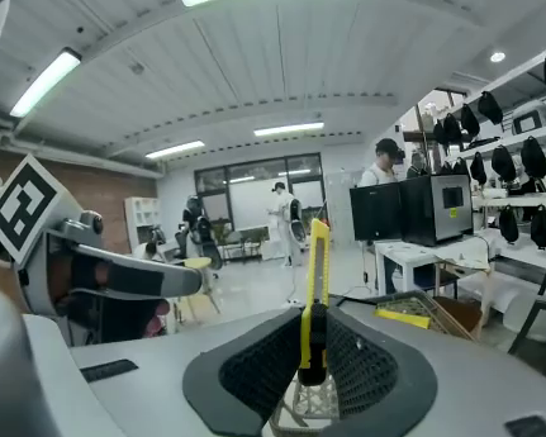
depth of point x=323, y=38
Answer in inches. 58.1 in
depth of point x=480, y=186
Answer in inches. 36.0 in
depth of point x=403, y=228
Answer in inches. 48.0 in
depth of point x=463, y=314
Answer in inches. 27.5 in
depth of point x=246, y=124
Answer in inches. 137.8 in
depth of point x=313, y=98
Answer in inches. 105.3 in
